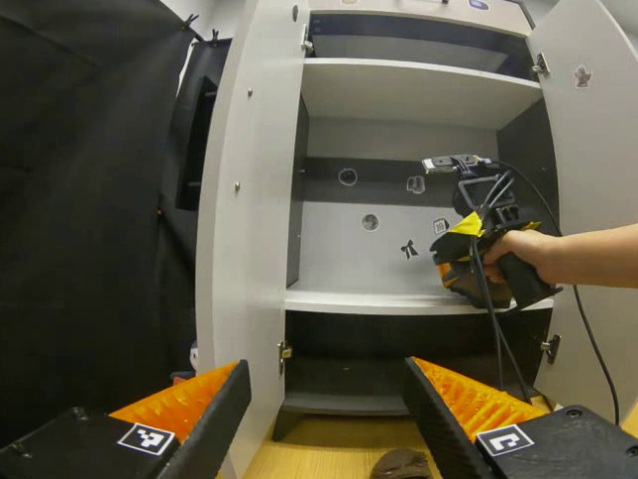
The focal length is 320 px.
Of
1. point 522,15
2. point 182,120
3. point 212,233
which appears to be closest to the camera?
point 212,233

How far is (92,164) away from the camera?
0.651 meters

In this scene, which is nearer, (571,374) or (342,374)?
(571,374)

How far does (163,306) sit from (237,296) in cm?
76.2

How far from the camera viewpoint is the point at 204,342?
20.3 cm

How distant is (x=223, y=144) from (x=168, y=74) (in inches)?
40.22

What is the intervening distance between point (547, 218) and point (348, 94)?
0.491 meters

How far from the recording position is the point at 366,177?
0.732 meters

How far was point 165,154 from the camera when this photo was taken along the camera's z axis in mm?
919

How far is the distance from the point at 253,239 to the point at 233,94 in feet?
0.487

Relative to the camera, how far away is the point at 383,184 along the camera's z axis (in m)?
0.729

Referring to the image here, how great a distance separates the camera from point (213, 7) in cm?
167.5

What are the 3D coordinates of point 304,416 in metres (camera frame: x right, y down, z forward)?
(-0.035, 0.408, 0.553)

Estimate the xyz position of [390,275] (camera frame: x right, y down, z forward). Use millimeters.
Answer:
(170, 98, 735)

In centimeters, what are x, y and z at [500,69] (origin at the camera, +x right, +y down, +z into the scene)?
(43.9, -46.6, 57.2)

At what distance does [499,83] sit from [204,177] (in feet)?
1.828

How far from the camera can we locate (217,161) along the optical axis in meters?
0.206

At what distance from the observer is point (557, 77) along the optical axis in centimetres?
35.9

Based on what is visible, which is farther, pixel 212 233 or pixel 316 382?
pixel 316 382

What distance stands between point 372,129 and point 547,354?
67.0cm

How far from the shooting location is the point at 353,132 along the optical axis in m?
0.730

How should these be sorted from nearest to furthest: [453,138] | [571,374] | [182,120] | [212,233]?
[212,233], [571,374], [453,138], [182,120]
